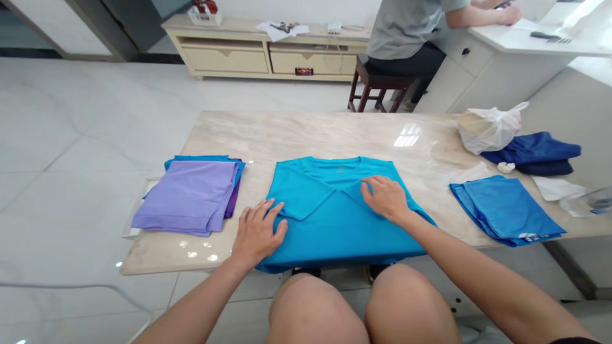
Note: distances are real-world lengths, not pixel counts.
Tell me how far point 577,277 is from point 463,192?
953 mm

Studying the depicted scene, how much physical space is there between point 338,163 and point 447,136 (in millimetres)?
480

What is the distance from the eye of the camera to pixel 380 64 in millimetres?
1175

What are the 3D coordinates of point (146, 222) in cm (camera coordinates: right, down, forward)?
(-34.7, 14.9, 48.9)

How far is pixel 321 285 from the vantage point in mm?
263

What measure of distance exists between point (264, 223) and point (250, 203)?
11.1 cm

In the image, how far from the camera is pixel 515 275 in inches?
8.54

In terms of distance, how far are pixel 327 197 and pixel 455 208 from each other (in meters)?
0.358

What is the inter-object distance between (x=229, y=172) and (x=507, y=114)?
863 millimetres

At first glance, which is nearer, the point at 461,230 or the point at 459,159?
the point at 461,230

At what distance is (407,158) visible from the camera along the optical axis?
65.2cm

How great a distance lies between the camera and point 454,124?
790mm

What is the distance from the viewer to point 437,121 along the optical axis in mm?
812

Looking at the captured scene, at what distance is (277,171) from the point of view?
61.2 centimetres

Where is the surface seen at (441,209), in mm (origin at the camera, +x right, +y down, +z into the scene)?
(374, 138, 506)

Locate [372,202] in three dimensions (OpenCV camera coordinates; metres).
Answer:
(0.156, 0.094, 0.452)

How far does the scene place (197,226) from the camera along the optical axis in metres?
0.479

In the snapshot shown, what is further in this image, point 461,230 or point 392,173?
point 392,173

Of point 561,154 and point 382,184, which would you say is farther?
point 561,154

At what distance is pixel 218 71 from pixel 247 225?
77.96 inches

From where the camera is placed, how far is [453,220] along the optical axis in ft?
1.560
